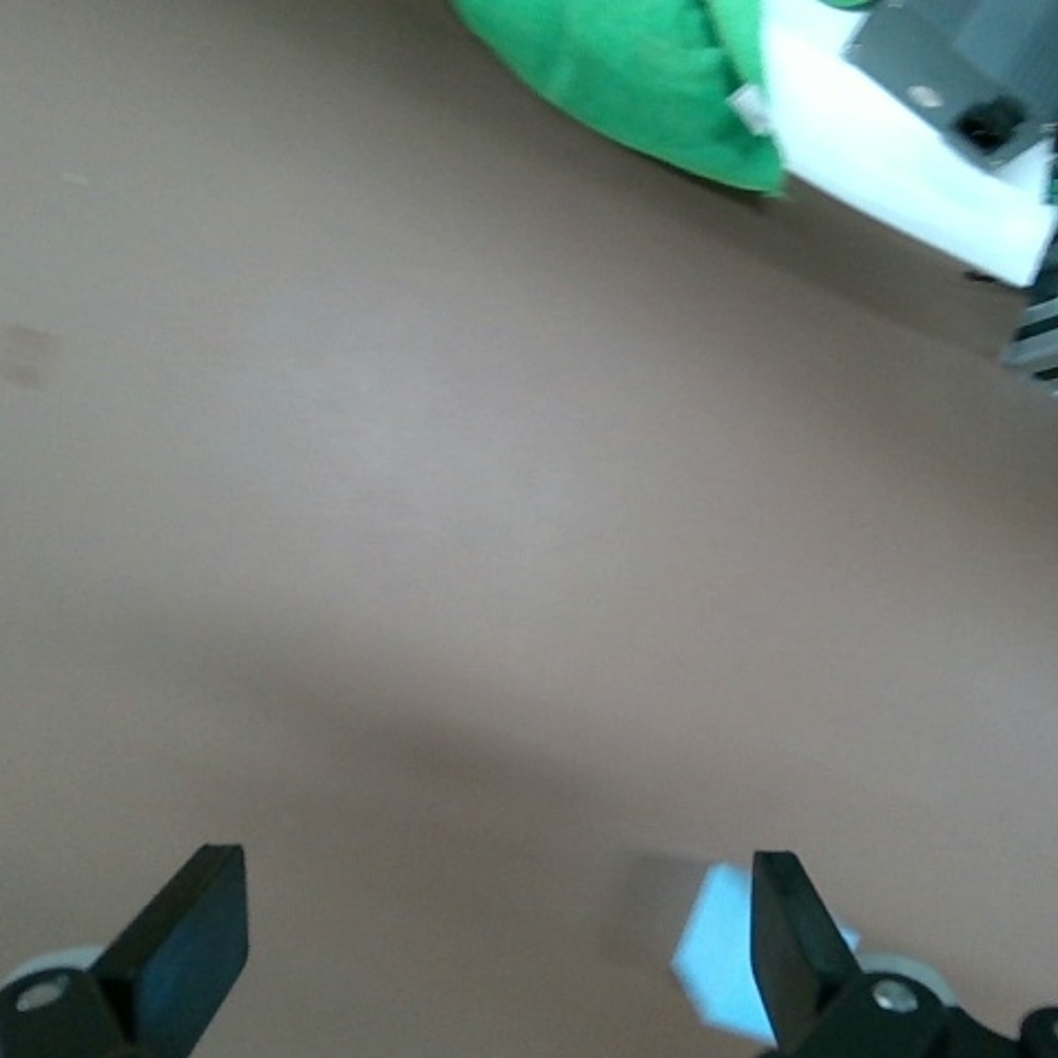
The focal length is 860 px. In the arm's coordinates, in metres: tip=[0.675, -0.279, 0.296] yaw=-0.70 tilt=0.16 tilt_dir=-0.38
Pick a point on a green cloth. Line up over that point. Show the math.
Green cloth: at (618, 89)
Where the gripper would land: (453, 637)
Offset right in the image ≈ 0.084 m
Offset up in the image ≈ 0.271 m
Image right, in the arm's axes = (cos(yaw), sin(yaw)) = (cos(-0.70), sin(-0.70)) = (0.765, -0.644)
Image up, in the arm's axes = (-sin(yaw), cos(yaw)) = (0.644, 0.765)
Move = offset right * image right + offset up * image up = 0.084 * (0.765, -0.644) + 0.271 * (0.644, 0.765) = (0.239, 0.153) m
New position = tip + move = (0.675, -0.279) + (0.239, 0.153) = (0.914, -0.126) m
Distance to move = sqrt(0.239^2 + 0.153^2) = 0.284 m
Lined up to begin with (within 0.02 m)? 0.284 >= 0.02, so no
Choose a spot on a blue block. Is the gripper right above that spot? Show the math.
Blue block: at (729, 977)
Where the gripper would land: (453, 637)
Offset right in the image ≈ 0.151 m
Offset up in the image ≈ -0.201 m
Image right, in the arm's axes = (cos(yaw), sin(yaw)) = (cos(-0.70), sin(-0.70)) = (0.765, -0.644)
Image up, in the arm's axes = (-sin(yaw), cos(yaw)) = (0.644, 0.765)
Move = offset right * image right + offset up * image up = 0.151 * (0.765, -0.644) + (-0.201) * (0.644, 0.765) = (-0.014, -0.251) m
New position = tip + move = (0.675, -0.279) + (-0.014, -0.251) = (0.661, -0.530) m
Distance to move = sqrt((-0.014)^2 + (-0.251)^2) = 0.251 m
Lined up (within 0.02 m)? 0.251 >= 0.02, so no
